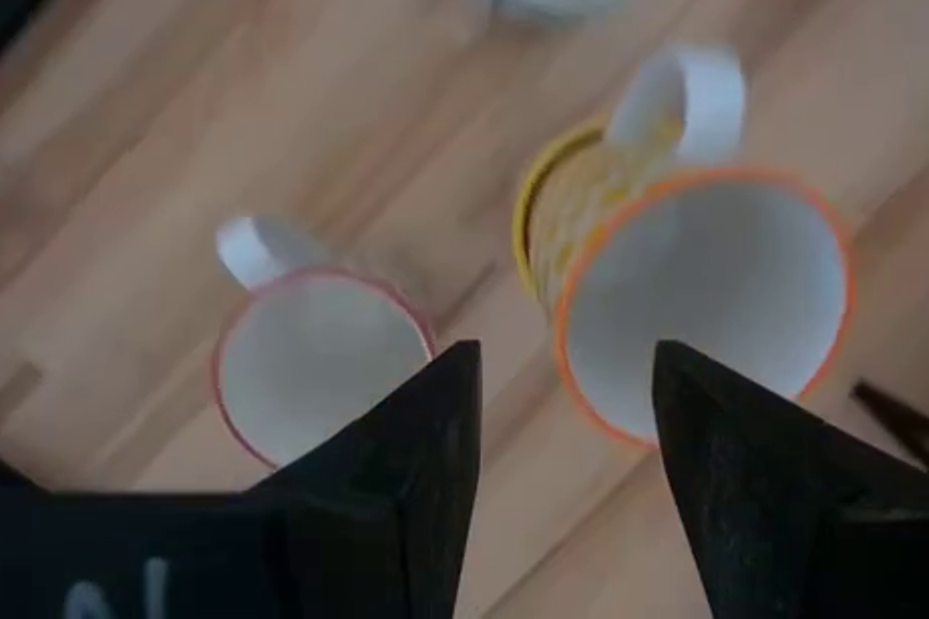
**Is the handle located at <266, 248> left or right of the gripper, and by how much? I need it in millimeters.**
Left by 108 millimeters.

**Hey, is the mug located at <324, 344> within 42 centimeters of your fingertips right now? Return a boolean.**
True

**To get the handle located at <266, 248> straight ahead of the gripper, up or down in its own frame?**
Down.

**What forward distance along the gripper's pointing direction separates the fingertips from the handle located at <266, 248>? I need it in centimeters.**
14.1 centimeters.

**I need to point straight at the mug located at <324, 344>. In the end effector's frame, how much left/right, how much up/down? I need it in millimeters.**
Left by 89 millimeters; down by 63 millimeters.

